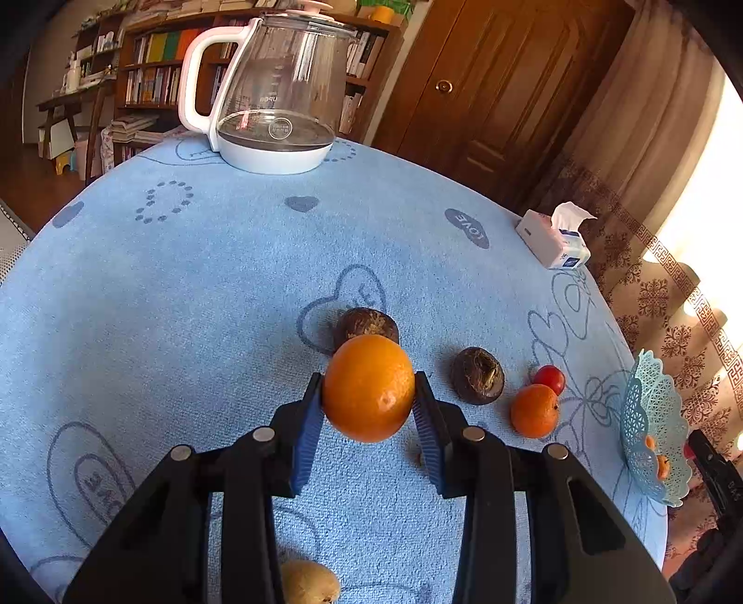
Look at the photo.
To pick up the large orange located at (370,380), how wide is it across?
1.4 inches

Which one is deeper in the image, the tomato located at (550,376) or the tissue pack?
the tissue pack

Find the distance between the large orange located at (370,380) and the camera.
3.9 inches

